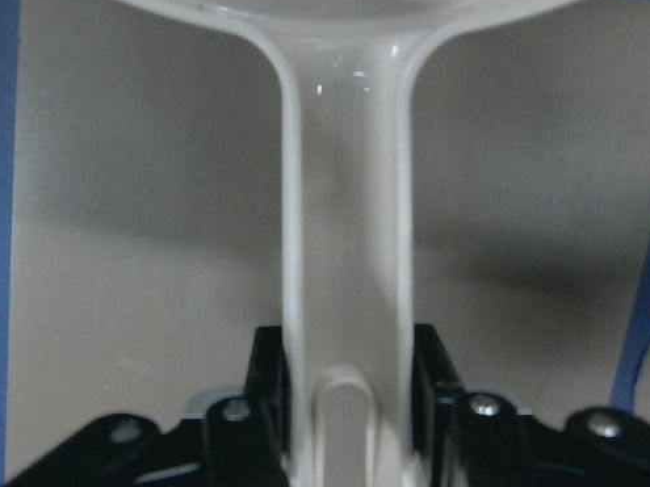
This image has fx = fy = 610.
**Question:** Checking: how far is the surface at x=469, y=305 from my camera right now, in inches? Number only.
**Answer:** 8.8

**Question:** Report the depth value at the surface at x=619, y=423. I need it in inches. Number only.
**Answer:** 4.3

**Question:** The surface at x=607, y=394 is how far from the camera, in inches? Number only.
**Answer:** 9.0

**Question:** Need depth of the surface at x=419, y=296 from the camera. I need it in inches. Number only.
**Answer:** 8.8

